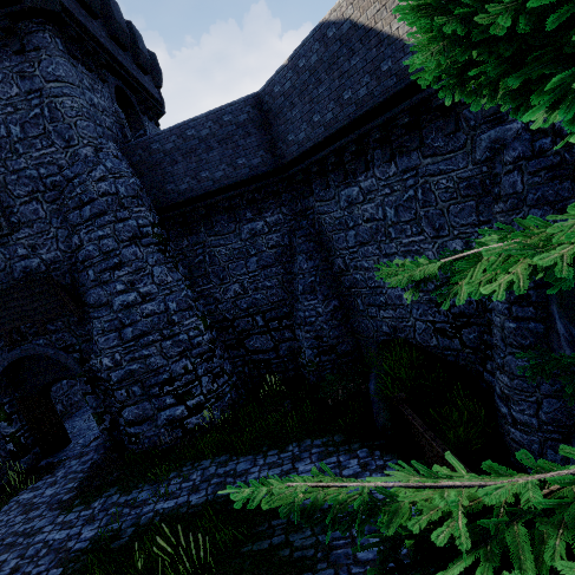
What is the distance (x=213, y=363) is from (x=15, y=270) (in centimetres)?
726

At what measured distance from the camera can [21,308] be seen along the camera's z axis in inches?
524

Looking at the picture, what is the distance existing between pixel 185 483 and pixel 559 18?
1159 cm

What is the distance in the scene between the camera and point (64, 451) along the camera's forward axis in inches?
610

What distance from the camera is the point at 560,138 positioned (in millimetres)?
6509

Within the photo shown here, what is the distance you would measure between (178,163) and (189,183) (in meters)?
0.80

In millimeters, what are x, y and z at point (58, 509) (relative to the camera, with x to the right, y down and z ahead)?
(-6398, 6309, 11042)

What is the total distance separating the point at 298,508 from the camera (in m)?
1.64

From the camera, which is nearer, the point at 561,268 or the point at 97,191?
the point at 561,268

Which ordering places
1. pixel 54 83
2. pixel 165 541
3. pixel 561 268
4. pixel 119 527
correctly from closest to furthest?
1. pixel 561 268
2. pixel 165 541
3. pixel 119 527
4. pixel 54 83

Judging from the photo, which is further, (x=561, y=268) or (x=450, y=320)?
(x=450, y=320)

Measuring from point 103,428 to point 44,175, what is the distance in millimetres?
8949

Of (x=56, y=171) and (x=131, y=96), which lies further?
(x=131, y=96)

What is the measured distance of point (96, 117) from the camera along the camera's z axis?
14.2 m

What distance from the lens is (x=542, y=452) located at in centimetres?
671

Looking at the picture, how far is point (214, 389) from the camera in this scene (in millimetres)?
13810

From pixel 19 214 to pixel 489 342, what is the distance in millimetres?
15007

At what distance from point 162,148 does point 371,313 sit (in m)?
9.84

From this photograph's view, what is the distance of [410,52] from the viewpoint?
805 cm

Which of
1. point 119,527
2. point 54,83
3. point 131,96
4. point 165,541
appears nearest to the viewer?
point 165,541

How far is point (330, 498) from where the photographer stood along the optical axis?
1.66 metres

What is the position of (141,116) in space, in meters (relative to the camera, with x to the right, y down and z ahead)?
(-6.80, -8.05, 19.19)

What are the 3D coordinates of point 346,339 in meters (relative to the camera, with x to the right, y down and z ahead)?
(2.23, 1.94, 13.65)
